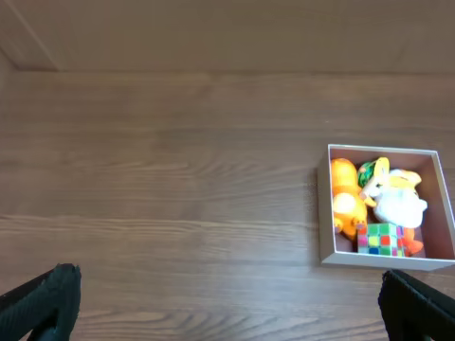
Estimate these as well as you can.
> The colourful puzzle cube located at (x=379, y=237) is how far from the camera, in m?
Roughly 0.496 m.
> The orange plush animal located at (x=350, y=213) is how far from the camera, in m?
Roughly 0.515 m.
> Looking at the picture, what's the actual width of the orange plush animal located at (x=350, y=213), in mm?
Roughly 47 mm.
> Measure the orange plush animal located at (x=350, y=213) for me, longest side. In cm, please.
Roughly 14.4 cm.
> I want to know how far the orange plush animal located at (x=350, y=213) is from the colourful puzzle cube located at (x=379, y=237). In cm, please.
Roughly 5.8 cm.
